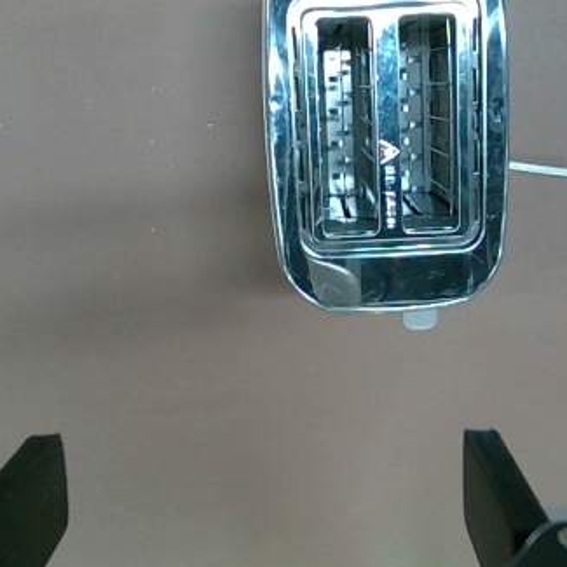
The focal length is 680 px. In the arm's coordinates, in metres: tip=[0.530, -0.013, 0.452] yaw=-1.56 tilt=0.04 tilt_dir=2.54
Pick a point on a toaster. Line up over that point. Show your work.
Toaster: at (388, 163)
Going straight down, the gripper lands at: (298, 224)
Gap right in the image ≈ 0.058 m
Gap up in the image ≈ 0.040 m
Image right, in the arm's axes = (cos(yaw), sin(yaw)) = (cos(-1.56), sin(-1.56)) = (0.011, -1.000)
Image up, in the arm's axes = (-sin(yaw), cos(yaw)) = (1.000, 0.011)
Move = gap right × image right + gap up × image up = 0.058 × (0.011, -1.000) + 0.040 × (1.000, 0.011) = (0.041, -0.058) m
New position = tip + move = (0.530, -0.013) + (0.041, -0.058) = (0.571, -0.071) m
Distance to move = √(0.041² + (-0.058)²) = 0.071 m
Lined up to begin with (within 0.02 m)? 0.071 ≥ 0.02, so no
